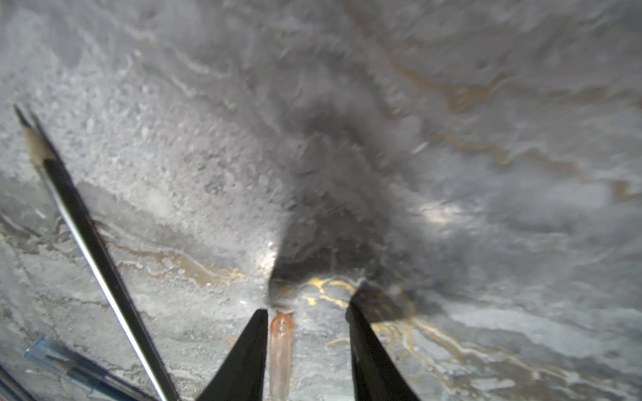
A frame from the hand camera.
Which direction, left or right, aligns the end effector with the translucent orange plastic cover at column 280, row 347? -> left
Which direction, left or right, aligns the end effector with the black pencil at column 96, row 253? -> left
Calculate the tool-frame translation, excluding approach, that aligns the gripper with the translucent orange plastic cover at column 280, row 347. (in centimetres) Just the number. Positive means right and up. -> [-1.6, -2.4]
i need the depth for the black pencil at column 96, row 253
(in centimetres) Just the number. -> 10.4
